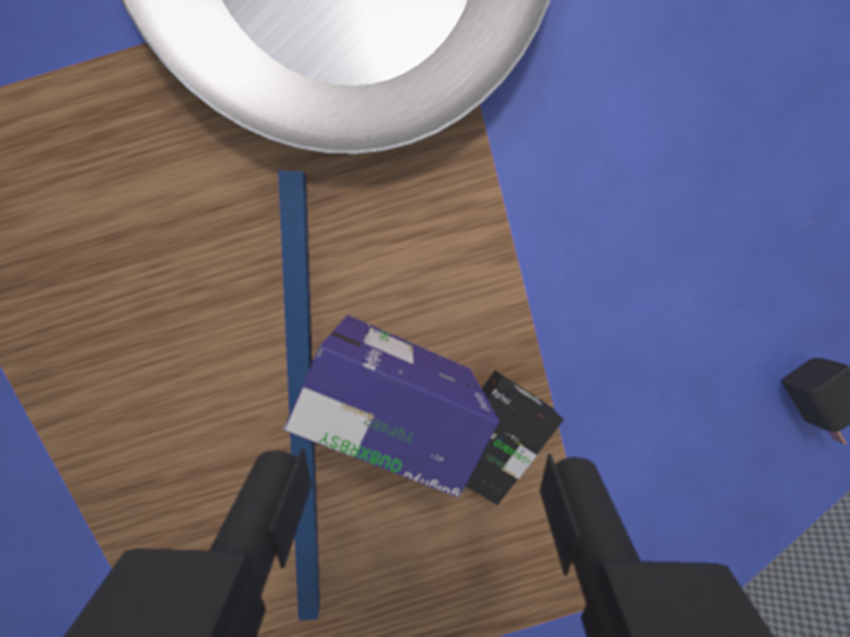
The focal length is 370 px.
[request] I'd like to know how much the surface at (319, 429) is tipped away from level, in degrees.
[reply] 0°.
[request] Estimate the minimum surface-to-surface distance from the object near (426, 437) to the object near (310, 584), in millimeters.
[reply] 5 millimetres.
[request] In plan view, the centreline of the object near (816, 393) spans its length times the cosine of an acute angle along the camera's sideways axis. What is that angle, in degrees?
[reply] 52°.
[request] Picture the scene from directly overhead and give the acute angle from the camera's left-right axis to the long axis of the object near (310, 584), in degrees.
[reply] 89°.
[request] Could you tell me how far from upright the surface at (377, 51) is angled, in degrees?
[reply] 90°.
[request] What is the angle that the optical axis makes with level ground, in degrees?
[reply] 79°.
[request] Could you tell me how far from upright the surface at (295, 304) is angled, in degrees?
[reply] 90°.
